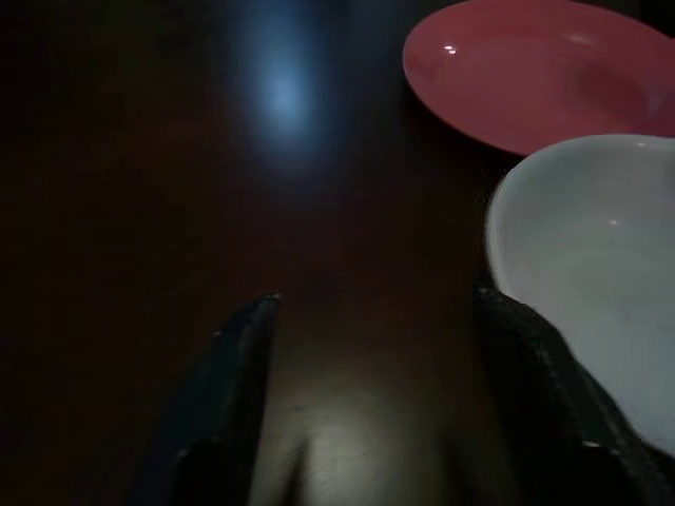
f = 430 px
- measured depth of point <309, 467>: 6.1 in.
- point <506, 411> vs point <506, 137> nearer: Point <506, 411>.
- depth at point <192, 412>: 2.6 in.
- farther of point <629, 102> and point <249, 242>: Point <629, 102>.
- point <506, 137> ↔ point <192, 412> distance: 9.9 in.
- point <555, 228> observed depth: 8.1 in.
